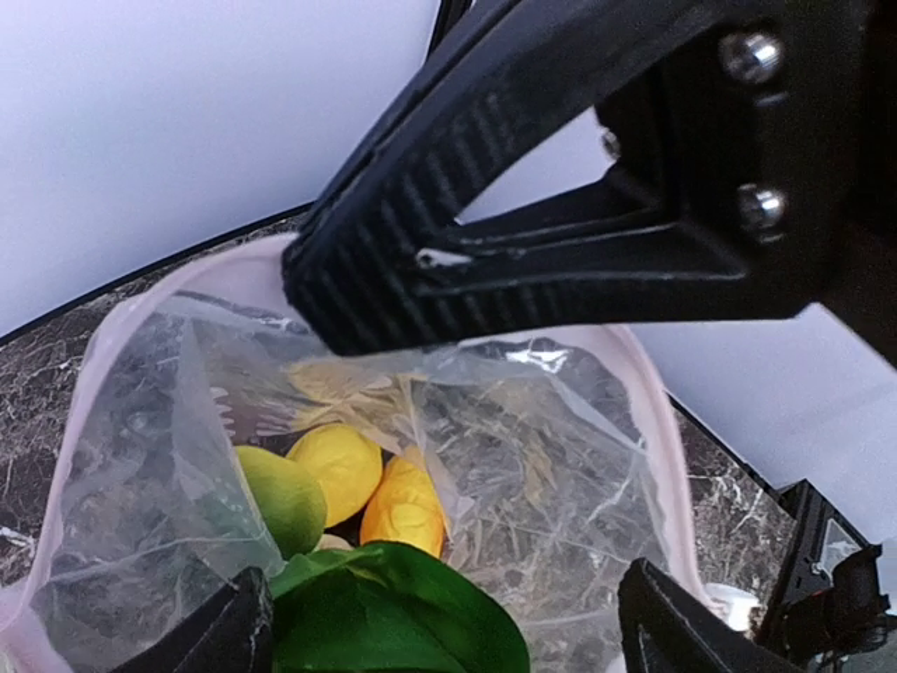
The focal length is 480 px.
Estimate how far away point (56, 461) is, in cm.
30.0
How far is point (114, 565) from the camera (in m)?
0.268
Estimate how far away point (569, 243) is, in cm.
6.9
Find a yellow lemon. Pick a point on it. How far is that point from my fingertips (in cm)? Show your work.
Where the fingertips would meet: pixel (448, 593), depth ~ 9.2 cm
Yellow lemon: pixel (338, 454), depth ~ 31.9 cm
Forward = object depth - fingertip depth = 31.9 - 9.2 = 22.7 cm
Right of the fingertips ~ -7.0 cm
Down from the fingertips ~ 2.6 cm
Total distance = sqrt(forward**2 + right**2 + down**2) = sqrt(22.7**2 + (-7.0)**2 + 2.6**2) = 23.9 cm
